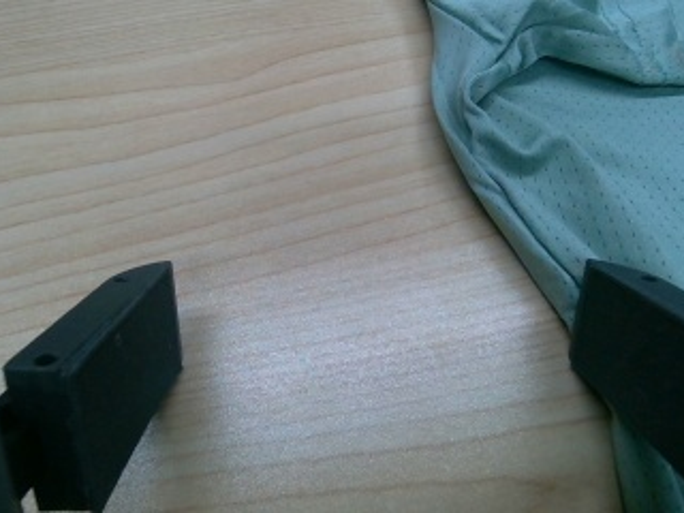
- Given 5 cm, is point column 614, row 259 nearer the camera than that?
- Nope.
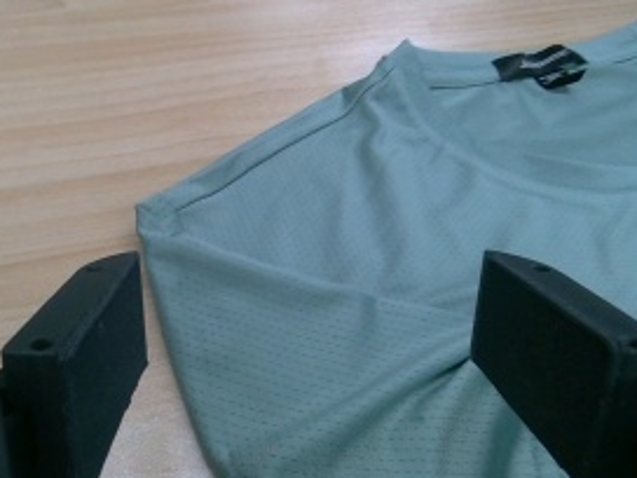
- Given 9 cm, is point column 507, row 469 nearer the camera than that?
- Nope.
